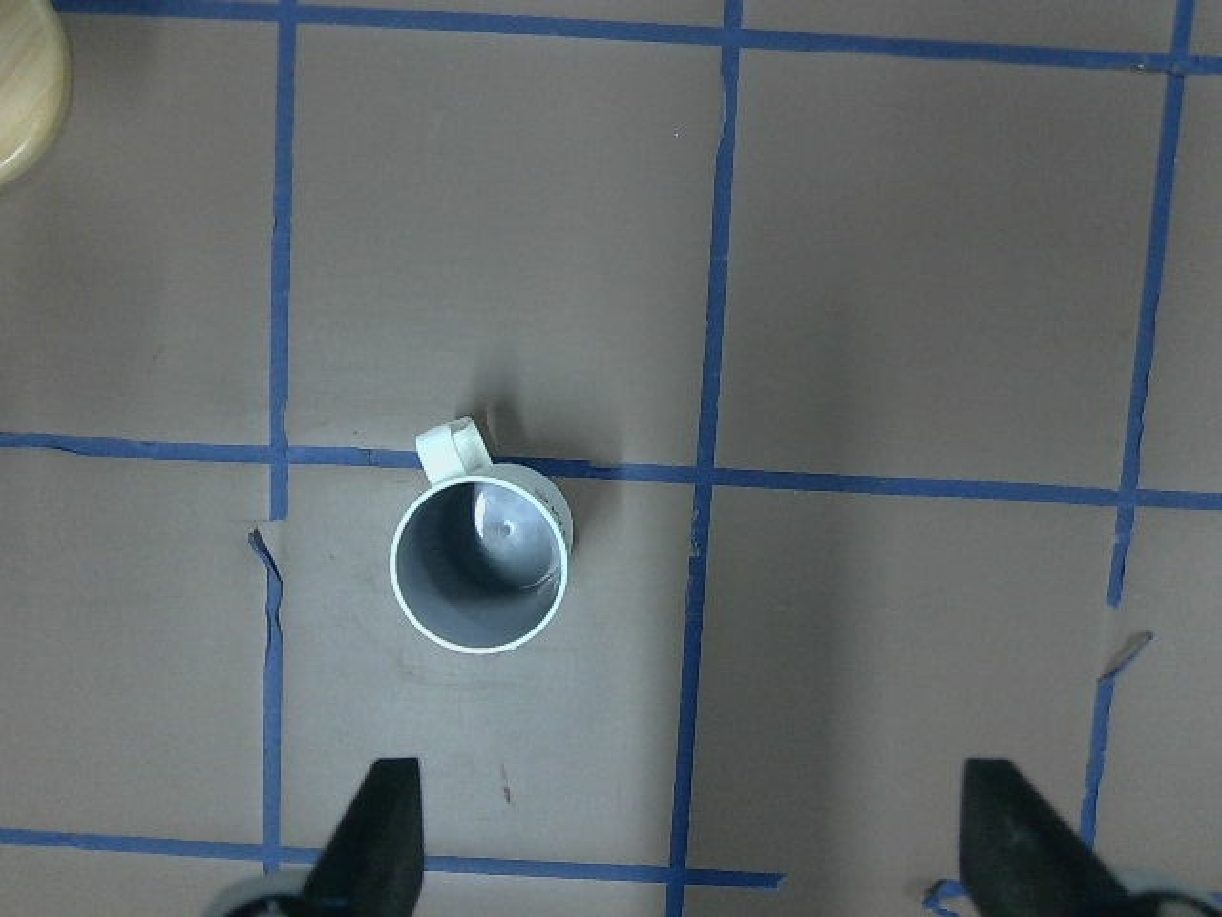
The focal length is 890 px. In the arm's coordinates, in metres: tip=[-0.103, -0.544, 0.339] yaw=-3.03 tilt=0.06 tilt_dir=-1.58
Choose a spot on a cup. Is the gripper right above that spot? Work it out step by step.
Cup: pixel (482, 545)
Where the gripper would land: (638, 531)
Gap right in the picture ≈ -0.089 m
Gap up in the picture ≈ -0.006 m
Picture right, in the arm's axes = (cos(yaw), sin(yaw)) = (cos(-3.03), sin(-3.03)) = (-0.994, -0.111)
Picture up, in the arm's axes = (-sin(yaw), cos(yaw)) = (0.111, -0.994)
Move = gap right × picture right + gap up × picture up = -0.089 × (-0.994, -0.111) + (-0.006) × (0.111, -0.994) = (0.088, 0.016) m
Goal = tip + move = (-0.103, -0.544) + (0.088, 0.016) = (-0.015, -0.528) m
Distance to move = √(0.088² + 0.016²) = 0.089 m
Lined up (within 0.02 m)? 0.089 ≥ 0.02, so no
